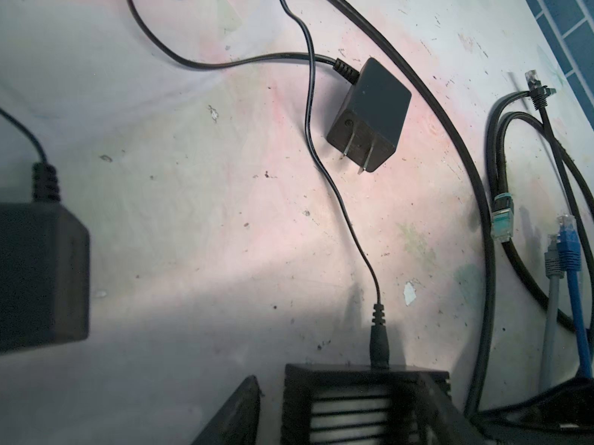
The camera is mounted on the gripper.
Query: I need the width of the power adapter near (365, 130). Reply in plain English.
Result: Something like 3.6 centimeters.
Query: What is the maximum extent of the power adapter near (365, 130)? Reply in plain English.
Result: around 5.4 centimeters
